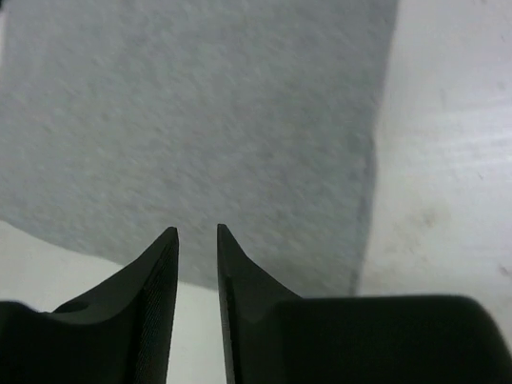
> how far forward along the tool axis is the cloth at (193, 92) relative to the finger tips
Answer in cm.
14.4 centimetres
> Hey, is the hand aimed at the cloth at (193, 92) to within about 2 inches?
yep
